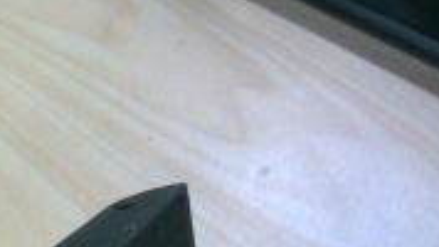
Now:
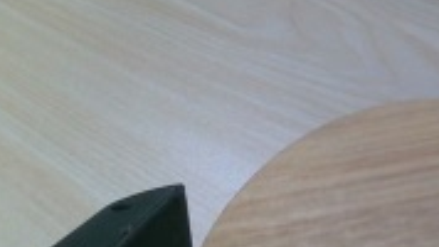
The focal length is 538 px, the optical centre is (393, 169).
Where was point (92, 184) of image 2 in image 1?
out of view
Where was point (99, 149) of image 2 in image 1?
out of view
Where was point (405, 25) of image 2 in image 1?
out of view
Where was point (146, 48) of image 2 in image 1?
out of view
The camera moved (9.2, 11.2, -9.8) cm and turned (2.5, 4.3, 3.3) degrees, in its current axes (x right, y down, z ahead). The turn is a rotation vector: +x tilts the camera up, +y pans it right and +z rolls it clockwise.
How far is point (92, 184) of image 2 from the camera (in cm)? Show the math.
Match in image 1: out of view, so can't triangulate
Depth by eye ≈ 18.6 cm
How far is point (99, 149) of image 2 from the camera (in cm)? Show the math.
Match in image 1: out of view, so can't triangulate
Depth by eye ≈ 19.5 cm
